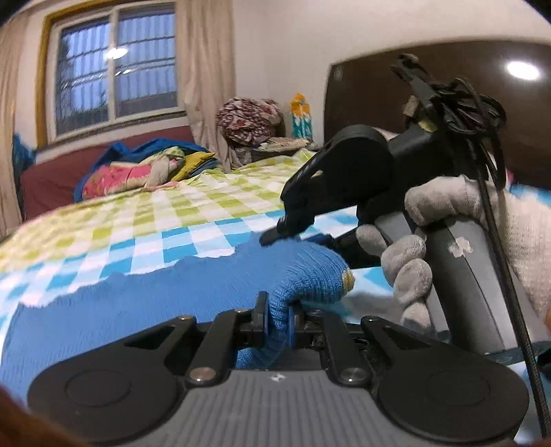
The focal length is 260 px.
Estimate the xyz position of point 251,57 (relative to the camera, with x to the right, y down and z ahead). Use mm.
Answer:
(-250, -1709, 1960)

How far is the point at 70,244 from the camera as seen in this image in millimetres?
465

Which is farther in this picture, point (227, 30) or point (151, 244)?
point (227, 30)

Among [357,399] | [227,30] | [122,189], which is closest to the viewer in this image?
[357,399]

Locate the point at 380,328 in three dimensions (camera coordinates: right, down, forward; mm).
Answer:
(37, 33, 85)

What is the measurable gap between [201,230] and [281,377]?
17.93 inches

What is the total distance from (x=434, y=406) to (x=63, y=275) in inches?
19.90

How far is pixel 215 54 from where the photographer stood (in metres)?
1.77

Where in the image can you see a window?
[114,72]

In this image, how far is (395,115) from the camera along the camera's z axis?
101.1 cm

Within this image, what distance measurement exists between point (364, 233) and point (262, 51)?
252.1cm

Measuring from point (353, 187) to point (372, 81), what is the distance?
4.183 ft

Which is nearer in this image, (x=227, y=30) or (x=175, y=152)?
(x=175, y=152)

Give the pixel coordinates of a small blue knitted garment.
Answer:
[138,302]

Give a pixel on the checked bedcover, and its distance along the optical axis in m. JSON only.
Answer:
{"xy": [172, 212], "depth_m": 0.610}

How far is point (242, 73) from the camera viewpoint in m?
2.00

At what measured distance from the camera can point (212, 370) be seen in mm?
61

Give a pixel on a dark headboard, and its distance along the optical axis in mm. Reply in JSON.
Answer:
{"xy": [378, 93], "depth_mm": 1058}

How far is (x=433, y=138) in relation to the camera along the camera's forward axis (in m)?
0.13

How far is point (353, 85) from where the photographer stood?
3.907 ft

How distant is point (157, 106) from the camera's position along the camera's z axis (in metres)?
1.91
